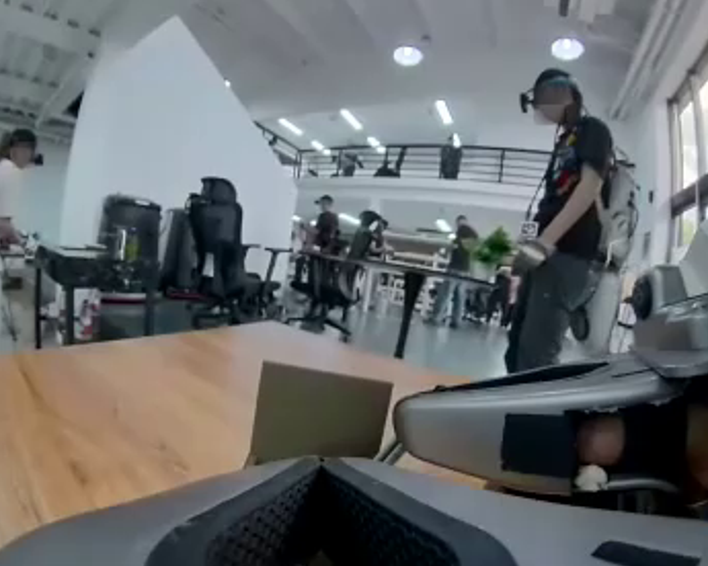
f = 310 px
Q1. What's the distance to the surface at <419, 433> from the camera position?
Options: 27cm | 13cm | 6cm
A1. 13cm

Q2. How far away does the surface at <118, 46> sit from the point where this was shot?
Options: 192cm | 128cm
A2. 192cm

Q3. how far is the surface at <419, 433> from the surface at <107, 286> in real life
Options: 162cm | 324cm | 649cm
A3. 162cm

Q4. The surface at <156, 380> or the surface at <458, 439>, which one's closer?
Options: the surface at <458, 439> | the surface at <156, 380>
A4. the surface at <458, 439>

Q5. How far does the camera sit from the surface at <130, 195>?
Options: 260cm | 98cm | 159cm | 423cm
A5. 260cm

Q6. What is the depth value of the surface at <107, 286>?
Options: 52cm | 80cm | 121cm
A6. 121cm

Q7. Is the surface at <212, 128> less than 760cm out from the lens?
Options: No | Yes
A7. Yes

